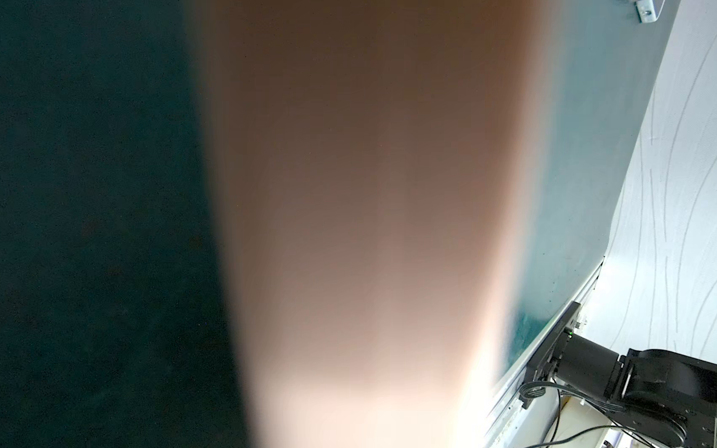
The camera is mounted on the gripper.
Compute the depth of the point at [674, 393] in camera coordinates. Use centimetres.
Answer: About 30.8 centimetres
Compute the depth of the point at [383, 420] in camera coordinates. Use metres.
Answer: About 0.132 metres
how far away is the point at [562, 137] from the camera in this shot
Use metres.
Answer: About 0.218 metres
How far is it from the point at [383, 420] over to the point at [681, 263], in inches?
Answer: About 27.0 inches
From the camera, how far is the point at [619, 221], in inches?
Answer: About 22.4 inches
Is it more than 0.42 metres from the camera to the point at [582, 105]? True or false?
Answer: False
